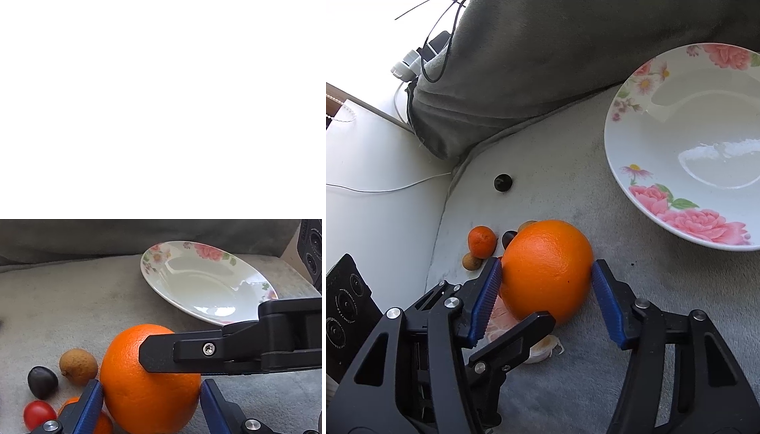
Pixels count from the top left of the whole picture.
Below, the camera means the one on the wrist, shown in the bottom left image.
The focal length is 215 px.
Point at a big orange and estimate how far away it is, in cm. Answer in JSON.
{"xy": [151, 386], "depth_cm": 10.6}
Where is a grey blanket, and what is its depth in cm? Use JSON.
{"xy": [52, 313], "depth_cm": 20.4}
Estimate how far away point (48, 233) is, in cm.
23.4
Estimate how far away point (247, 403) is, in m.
0.166
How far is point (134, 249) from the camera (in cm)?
30.8
